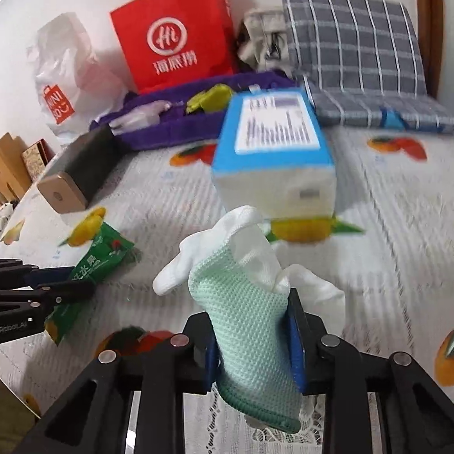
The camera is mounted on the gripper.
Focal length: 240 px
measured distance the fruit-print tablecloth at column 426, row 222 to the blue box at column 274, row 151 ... 14.9 cm
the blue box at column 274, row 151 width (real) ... 8.8 cm
